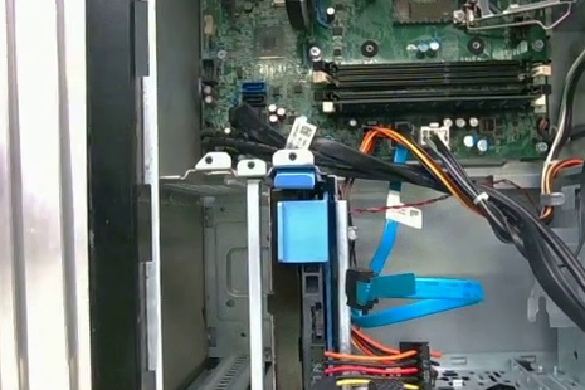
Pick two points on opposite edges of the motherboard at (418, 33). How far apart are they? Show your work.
Actual span ~ 24.2 cm
Endpoints: (203, 33), (546, 33)
Span in the image = 546 - 203 = 343 px
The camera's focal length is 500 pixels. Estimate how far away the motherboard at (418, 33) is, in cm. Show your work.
Distance = focal length * actual span / span in the image = 500 * 24.2 / 343 = 35.3 cm
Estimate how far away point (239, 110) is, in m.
0.31
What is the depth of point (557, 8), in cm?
32.8
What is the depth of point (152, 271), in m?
0.20
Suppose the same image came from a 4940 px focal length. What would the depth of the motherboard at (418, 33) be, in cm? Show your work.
Distance = focal length * actual span / span in the image = 4940 * 24.2 / 343 = 348.5 cm
